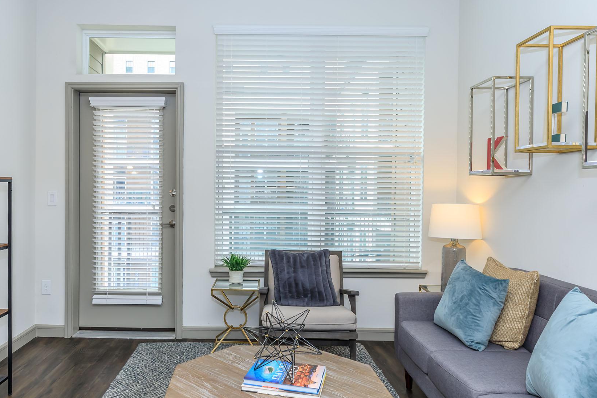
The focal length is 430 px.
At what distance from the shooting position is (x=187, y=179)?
12.3 ft

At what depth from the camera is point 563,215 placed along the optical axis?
8.53 feet

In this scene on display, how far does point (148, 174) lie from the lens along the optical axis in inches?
150

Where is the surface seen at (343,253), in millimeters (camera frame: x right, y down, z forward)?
(384, 483, 3938)

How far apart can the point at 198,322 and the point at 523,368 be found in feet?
8.28

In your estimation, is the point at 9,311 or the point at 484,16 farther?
the point at 484,16

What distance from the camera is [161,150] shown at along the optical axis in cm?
382

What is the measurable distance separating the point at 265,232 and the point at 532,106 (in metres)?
2.19

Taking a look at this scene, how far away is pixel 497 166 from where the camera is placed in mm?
3169

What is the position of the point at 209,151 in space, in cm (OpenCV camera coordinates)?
(-79, -42, 375)

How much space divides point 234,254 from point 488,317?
1996mm

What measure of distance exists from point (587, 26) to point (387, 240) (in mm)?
2122

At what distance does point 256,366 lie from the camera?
2101 mm

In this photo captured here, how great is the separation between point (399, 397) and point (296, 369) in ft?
3.56

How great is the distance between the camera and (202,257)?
149 inches

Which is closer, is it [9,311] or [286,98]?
[9,311]

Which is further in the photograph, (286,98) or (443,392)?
(286,98)

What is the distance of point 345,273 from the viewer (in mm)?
3888

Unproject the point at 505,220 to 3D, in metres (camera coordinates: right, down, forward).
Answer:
(1.43, 0.15, 3.19)

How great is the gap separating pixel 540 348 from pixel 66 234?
3520 millimetres

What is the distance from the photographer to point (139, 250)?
383 cm
